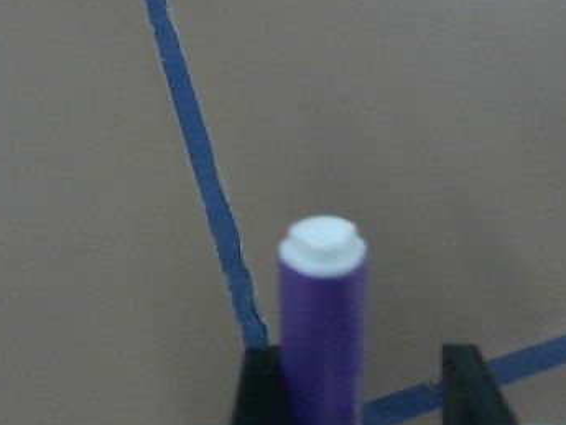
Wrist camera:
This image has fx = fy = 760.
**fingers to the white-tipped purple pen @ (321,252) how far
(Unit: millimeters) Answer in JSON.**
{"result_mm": 47}

